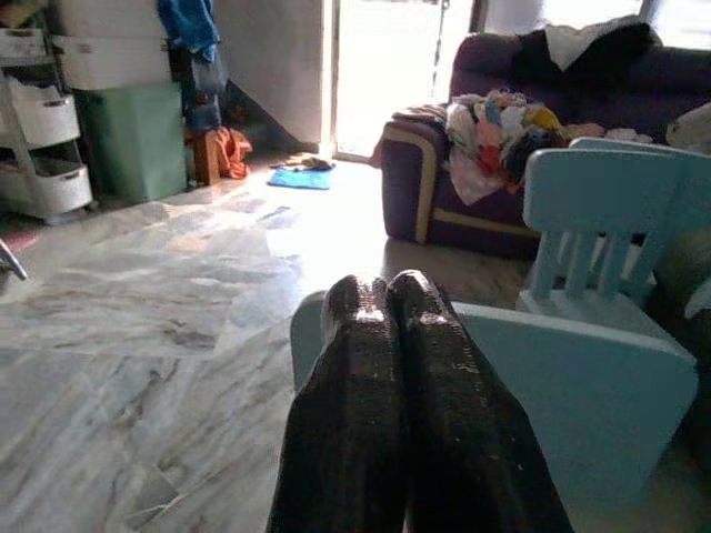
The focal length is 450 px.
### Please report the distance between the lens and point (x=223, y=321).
146.1 cm

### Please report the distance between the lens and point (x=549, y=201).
103.1 cm

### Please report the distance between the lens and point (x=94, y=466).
100.2 cm

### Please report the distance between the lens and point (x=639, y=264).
122.3 cm

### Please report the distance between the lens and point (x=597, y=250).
123.4 cm

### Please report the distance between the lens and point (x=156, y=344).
135.0 cm

